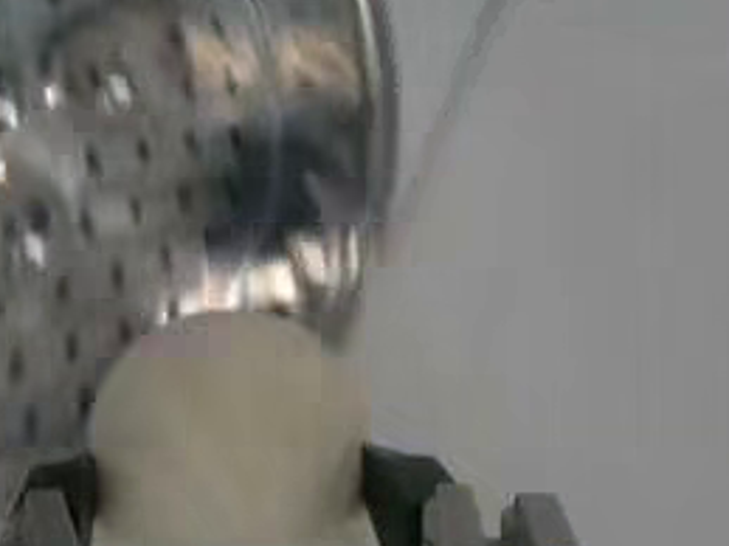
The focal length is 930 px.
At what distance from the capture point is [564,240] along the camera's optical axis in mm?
596

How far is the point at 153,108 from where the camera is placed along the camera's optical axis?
385mm

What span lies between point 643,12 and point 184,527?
0.552m

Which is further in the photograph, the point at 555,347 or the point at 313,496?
the point at 555,347

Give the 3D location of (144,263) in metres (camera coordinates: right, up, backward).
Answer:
(-0.092, 0.004, -0.378)

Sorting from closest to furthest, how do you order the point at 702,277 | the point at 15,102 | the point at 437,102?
1. the point at 15,102
2. the point at 702,277
3. the point at 437,102

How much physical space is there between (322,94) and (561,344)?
0.231 m

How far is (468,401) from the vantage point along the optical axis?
0.566 meters

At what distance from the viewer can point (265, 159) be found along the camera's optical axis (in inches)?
15.83

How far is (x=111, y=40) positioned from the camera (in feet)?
1.225

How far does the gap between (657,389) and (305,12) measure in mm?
262

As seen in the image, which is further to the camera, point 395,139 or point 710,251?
point 710,251

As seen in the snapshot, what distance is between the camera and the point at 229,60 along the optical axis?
1.329 feet

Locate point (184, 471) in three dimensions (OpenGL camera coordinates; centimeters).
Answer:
(-4.7, -5.1, -23.6)

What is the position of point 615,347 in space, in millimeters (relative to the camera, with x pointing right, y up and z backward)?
(131, -40, -530)

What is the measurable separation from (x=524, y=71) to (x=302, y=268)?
0.397 m

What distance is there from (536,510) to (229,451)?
0.085m

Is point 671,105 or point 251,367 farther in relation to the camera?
point 671,105

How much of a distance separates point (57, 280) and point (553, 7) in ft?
1.666

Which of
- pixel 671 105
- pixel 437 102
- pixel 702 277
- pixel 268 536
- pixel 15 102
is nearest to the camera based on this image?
pixel 268 536

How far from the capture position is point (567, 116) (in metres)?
0.658

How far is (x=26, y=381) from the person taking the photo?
34.3 cm

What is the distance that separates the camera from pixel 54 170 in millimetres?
354
